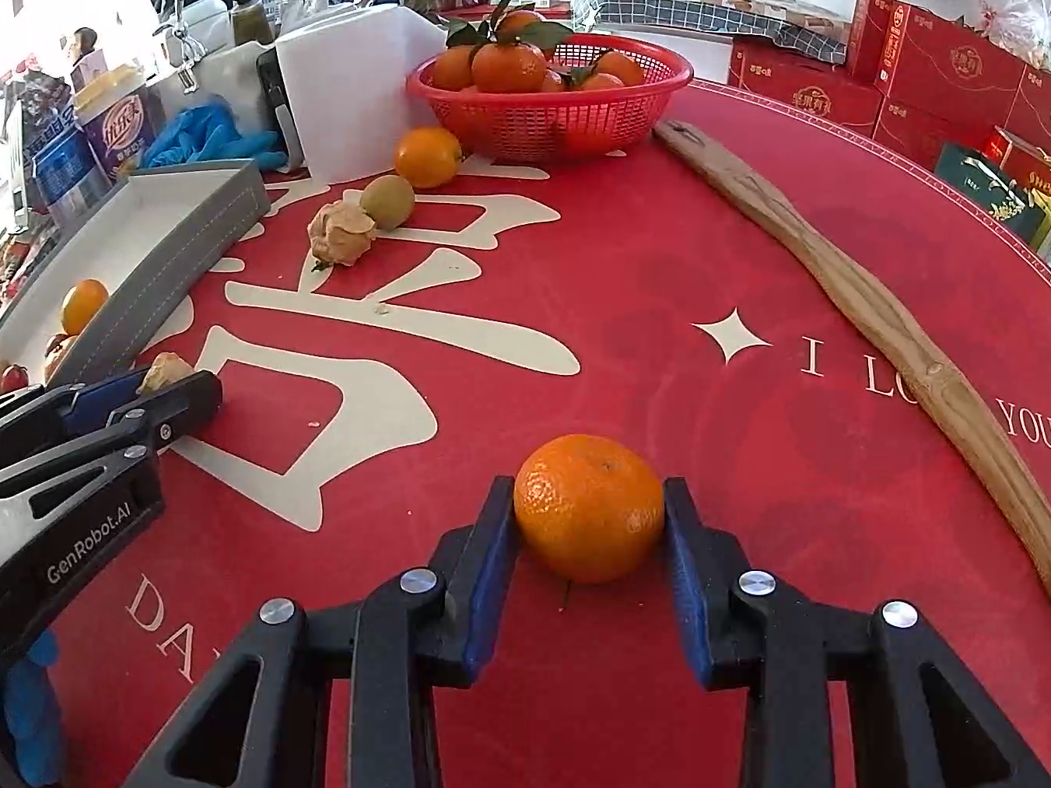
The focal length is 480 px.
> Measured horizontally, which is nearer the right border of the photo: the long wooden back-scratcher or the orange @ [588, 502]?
the long wooden back-scratcher
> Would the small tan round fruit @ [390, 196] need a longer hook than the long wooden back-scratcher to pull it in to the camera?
yes
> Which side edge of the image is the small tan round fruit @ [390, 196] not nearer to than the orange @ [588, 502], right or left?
right
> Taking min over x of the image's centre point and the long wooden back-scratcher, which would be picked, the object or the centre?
the centre
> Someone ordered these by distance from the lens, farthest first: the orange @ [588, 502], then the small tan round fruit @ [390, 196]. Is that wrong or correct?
wrong
